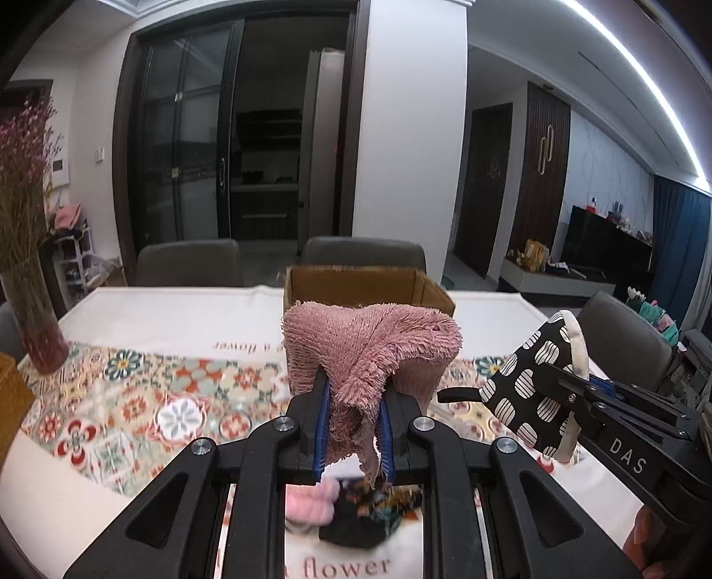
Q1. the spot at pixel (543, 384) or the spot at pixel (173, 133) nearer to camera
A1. spot at pixel (543, 384)

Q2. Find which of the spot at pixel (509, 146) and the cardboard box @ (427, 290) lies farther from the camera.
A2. spot at pixel (509, 146)

